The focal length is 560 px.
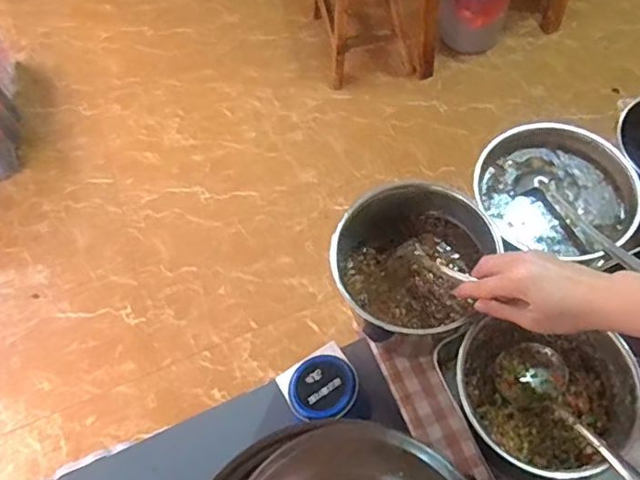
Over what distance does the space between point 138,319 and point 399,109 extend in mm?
953

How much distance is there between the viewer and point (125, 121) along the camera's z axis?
173.1cm

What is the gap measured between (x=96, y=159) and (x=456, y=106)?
3.604 feet

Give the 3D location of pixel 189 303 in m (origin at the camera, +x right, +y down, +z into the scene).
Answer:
(-0.325, 0.156, 1.431)

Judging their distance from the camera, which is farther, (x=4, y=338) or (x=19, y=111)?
(x=19, y=111)

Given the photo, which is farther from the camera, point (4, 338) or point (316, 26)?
point (316, 26)

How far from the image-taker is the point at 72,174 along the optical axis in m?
1.645

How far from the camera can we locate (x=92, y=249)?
59.95 inches

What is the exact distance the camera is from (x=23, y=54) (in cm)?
186.4

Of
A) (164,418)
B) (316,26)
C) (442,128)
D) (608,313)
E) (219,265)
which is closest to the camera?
(608,313)

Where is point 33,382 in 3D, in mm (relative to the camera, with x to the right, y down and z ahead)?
(-668, 329, 1367)

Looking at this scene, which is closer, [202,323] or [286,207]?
[202,323]

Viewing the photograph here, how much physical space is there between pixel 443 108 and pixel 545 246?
1184mm

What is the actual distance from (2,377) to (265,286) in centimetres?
64.3

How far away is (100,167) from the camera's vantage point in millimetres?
1653

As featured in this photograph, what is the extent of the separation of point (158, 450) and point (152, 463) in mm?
14

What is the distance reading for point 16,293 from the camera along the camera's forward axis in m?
1.471

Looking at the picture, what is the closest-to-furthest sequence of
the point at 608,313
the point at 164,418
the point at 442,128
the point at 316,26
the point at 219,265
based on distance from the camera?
the point at 608,313
the point at 164,418
the point at 219,265
the point at 442,128
the point at 316,26

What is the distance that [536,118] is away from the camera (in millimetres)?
1640

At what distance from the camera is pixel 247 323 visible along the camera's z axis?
1407 mm

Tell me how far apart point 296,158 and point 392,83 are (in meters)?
0.412

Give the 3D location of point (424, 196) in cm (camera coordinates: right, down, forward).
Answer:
(12.1, -5.0, 63.2)

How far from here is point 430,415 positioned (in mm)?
598
